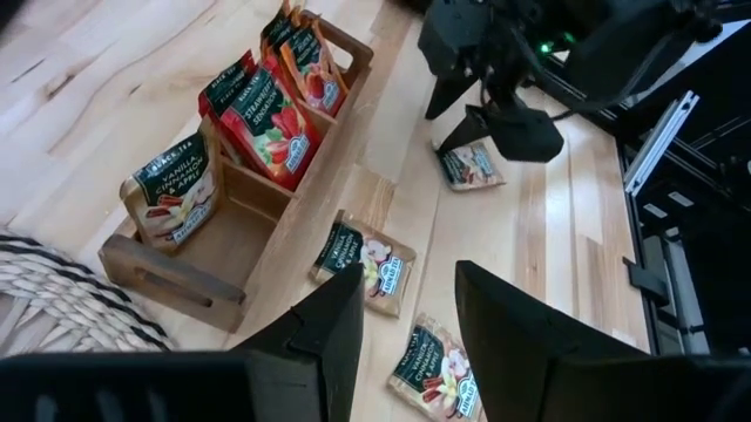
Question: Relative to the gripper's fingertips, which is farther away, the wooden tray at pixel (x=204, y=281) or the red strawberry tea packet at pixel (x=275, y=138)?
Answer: The red strawberry tea packet.

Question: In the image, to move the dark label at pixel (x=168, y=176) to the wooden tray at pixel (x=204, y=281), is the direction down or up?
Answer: Down.

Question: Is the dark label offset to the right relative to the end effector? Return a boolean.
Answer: False

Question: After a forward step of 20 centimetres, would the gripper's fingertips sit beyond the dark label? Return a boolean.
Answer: True

